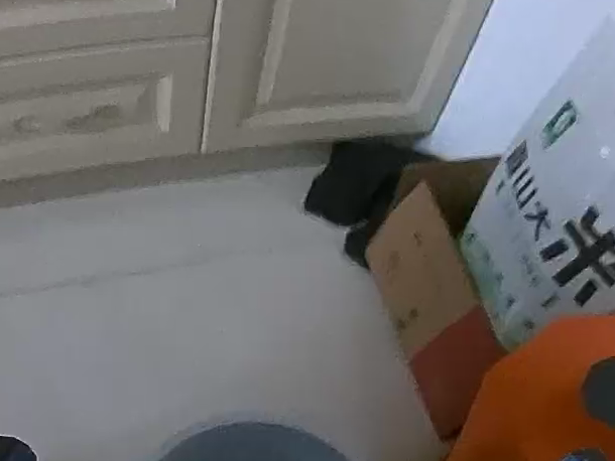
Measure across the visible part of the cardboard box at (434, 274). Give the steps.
Actual span: about 37.9 cm
Opposite edges: (431, 162), (439, 434)
Span in the image = sqrt((439 - 431)^2 + (434 - 162)^2) = 272 px
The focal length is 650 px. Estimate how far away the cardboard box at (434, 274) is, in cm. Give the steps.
Distance = focal length * actual span / span in the image = 650 * 37.9 / 272 = 90.6 cm
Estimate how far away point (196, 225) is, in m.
0.986
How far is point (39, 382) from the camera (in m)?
0.812
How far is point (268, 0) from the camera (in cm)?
69.6
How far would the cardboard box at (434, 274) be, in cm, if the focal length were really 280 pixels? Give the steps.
Distance = focal length * actual span / span in the image = 280 * 37.9 / 272 = 39.0 cm
